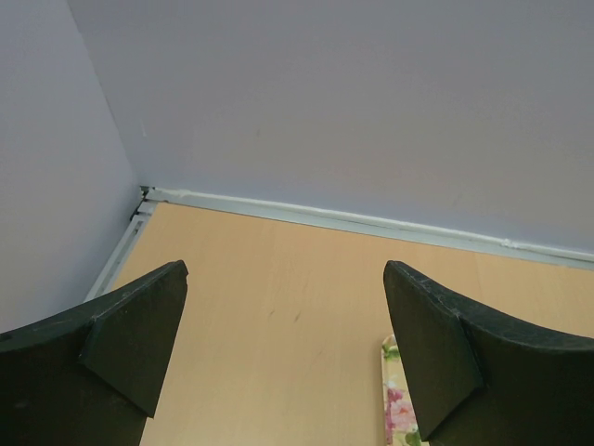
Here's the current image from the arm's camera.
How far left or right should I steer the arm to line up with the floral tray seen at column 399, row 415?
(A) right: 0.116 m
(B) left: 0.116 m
A
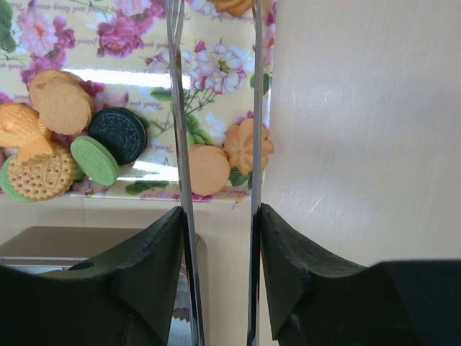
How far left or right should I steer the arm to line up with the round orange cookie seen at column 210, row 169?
left: 0.011 m
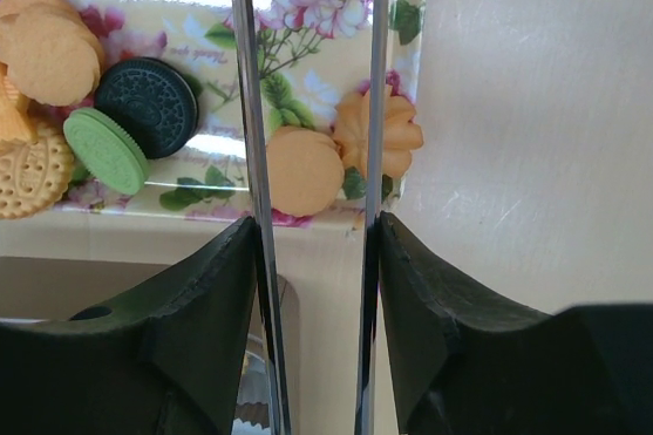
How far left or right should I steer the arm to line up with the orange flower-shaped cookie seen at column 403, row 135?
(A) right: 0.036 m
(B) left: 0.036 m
A
